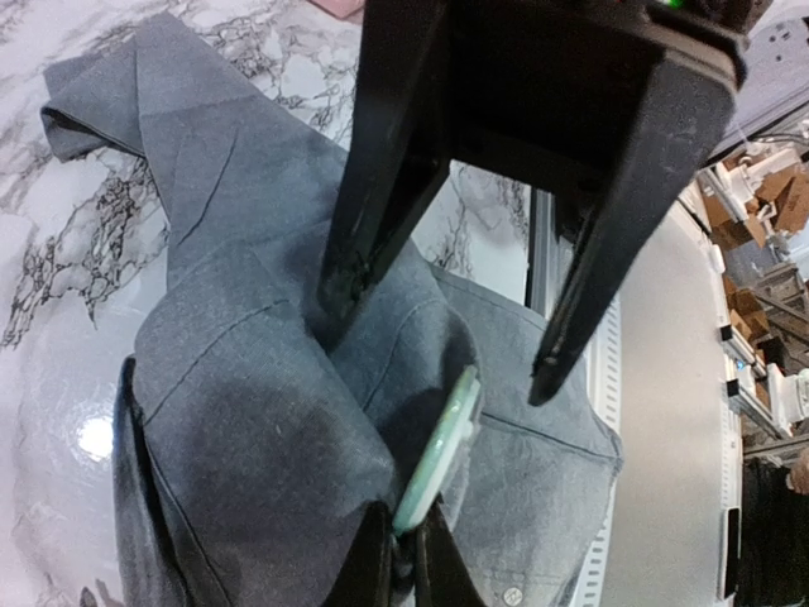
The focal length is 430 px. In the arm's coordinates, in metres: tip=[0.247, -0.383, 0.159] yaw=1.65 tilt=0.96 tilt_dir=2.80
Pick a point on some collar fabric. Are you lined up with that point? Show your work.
Collar fabric: pixel (240, 417)
Where the gripper would land, going straight down: (265, 488)
Offset right in the image ≈ -0.037 m
Offset up in the image ≈ 0.023 m
Image right, in the arm's axes = (cos(yaw), sin(yaw)) = (cos(1.65), sin(1.65)) = (-0.079, 0.997)
Image up, in the arm's axes = (-sin(yaw), cos(yaw)) = (-0.997, -0.079)
Move = offset right × image right + offset up × image up = -0.037 × (-0.079, 0.997) + 0.023 × (-0.997, -0.079) = (-0.020, -0.039) m
New position = tip + move = (0.247, -0.383) + (-0.020, -0.039) = (0.227, -0.422) m
Distance to move = √((-0.020)² + (-0.039)²) = 0.044 m
Lined up (within 0.02 m)? 0.044 ≥ 0.02, so no
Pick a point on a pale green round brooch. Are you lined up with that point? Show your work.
Pale green round brooch: pixel (440, 449)
Where the gripper would land, going straight down: (265, 488)
Offset right in the image ≈ -0.001 m
Offset up in the image ≈ 0.017 m
Image right, in the arm's axes = (cos(yaw), sin(yaw)) = (cos(1.65), sin(1.65)) = (-0.079, 0.997)
Image up, in the arm's axes = (-sin(yaw), cos(yaw)) = (-0.997, -0.079)
Move = offset right × image right + offset up × image up = -0.001 × (-0.079, 0.997) + 0.017 × (-0.997, -0.079) = (-0.017, -0.002) m
New position = tip + move = (0.247, -0.383) + (-0.017, -0.002) = (0.230, -0.385) m
Distance to move = √((-0.017)² + (-0.002)²) = 0.017 m
Lined up (within 0.02 m)? 0.017 < 0.02, so yes
